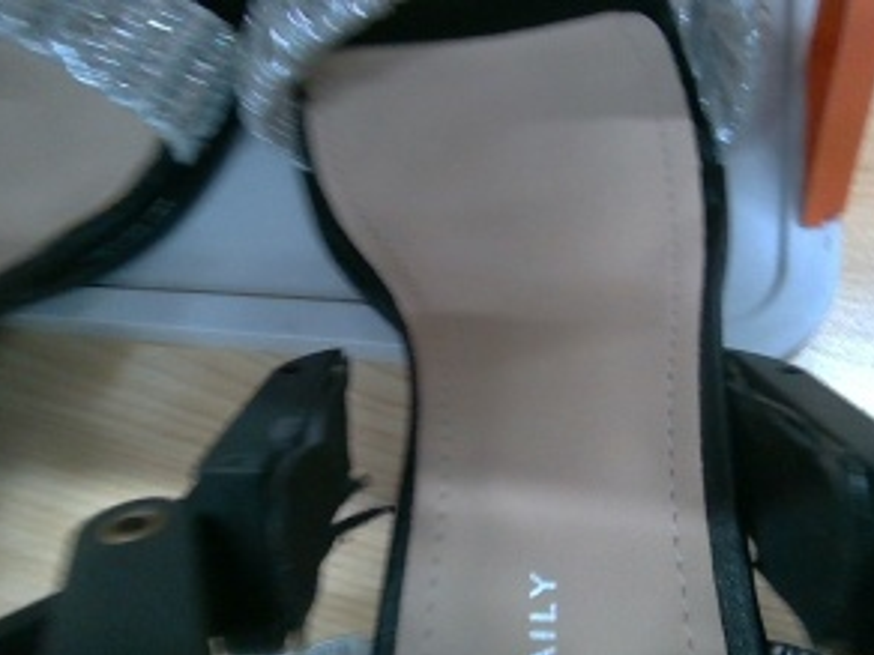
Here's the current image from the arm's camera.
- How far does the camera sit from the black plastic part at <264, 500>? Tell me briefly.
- Close to 82 millimeters.
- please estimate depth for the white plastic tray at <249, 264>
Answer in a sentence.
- I'd estimate 158 millimeters.
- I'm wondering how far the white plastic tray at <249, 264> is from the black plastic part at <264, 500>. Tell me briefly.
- Best guess: 90 millimeters.
